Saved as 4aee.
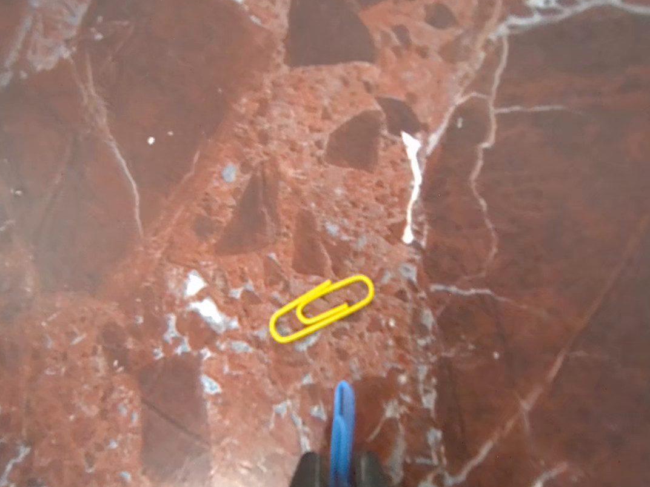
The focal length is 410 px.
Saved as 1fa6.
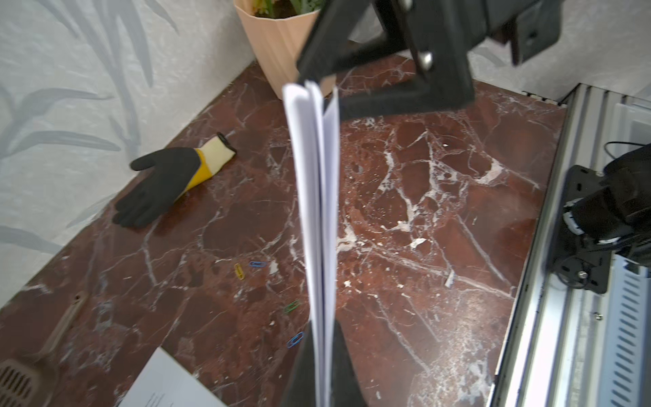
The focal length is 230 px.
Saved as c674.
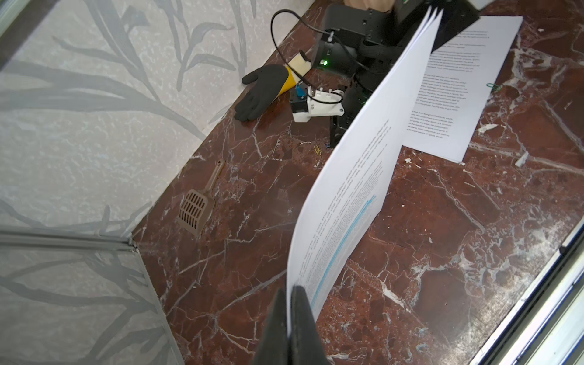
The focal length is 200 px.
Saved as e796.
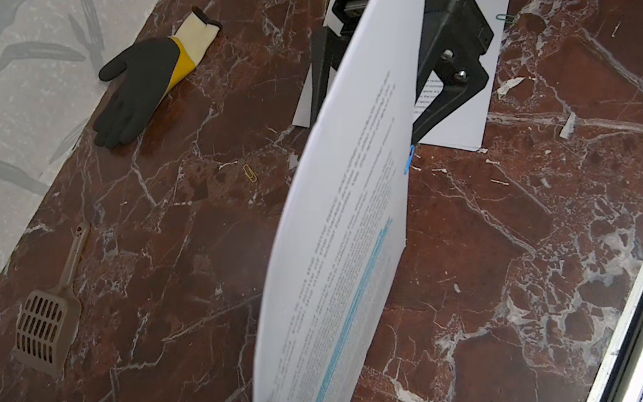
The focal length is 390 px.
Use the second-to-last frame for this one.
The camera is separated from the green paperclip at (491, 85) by 0.371 meters.
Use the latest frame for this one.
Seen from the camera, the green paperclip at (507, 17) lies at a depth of 0.477 meters.
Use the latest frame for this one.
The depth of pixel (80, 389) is 0.461 meters.
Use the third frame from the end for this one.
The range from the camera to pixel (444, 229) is 0.385 meters.
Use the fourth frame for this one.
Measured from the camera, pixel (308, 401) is 0.115 meters away.
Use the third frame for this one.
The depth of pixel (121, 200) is 0.570 meters.
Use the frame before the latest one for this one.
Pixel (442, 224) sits 0.336 meters from the camera.
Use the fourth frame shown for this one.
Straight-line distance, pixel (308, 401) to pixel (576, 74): 0.447 meters.
